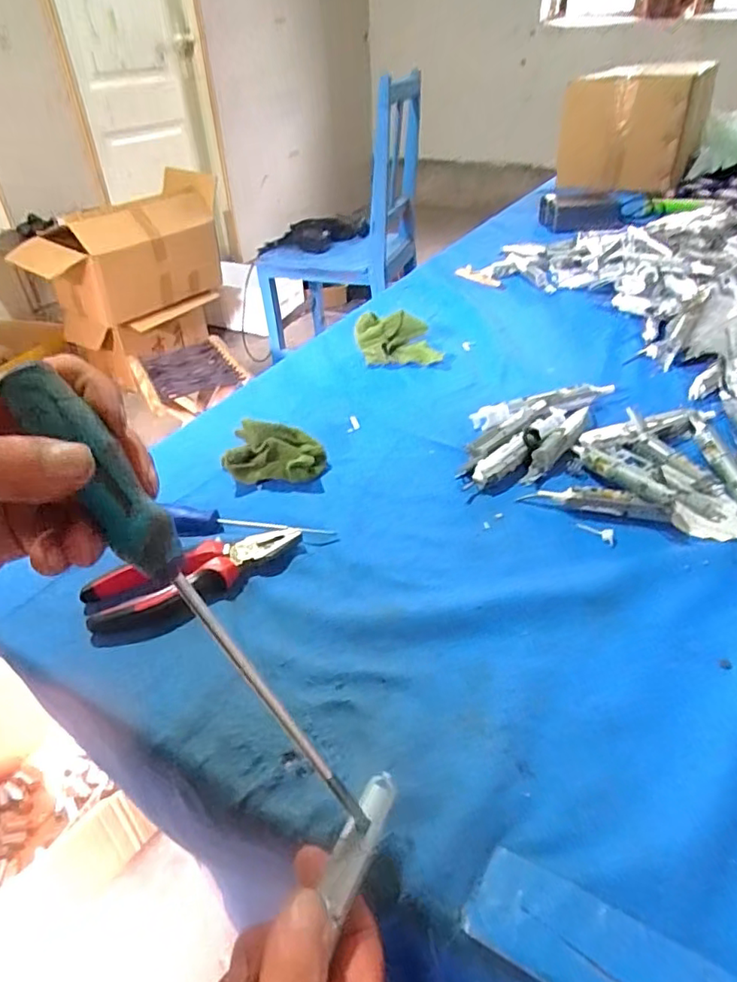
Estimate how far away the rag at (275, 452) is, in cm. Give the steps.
Edges: (222, 455), (328, 468)
Physical size parallel to the image plane ≈ 9.8 cm
Size in the image = √((328 - 222)² + (468 - 455)²) = 107 px
Focal length ≈ 580 px
Depth = focal length · physical size / size in the image = 580 · 9.8 / 107 = 53.1 cm
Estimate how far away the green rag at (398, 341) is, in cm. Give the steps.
Edges: (362, 354), (442, 354)
Physical size parallel to the image plane ≈ 10.1 cm
Size in the image = 442 - 362 = 80 px
Depth = focal length · physical size / size in the image = 580 · 10.1 / 80 = 73.2 cm
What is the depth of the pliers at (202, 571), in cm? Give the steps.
Edges: (83, 609), (302, 539)
Physical size parallel to the image plane ≈ 17.1 cm
Size in the image = √((302 - 83)² + (609 - 539)²) = 230 px
Depth = focal length · physical size / size in the image = 580 · 17.1 / 230 = 43.1 cm
